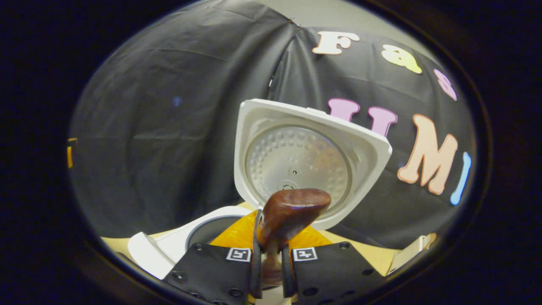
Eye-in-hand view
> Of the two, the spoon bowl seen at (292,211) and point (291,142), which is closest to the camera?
The spoon bowl seen at (292,211)
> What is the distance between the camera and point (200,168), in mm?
678 mm
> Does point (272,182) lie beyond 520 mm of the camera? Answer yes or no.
No
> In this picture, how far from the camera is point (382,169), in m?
0.124 m
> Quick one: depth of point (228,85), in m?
0.594 m
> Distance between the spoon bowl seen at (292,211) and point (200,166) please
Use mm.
729 mm
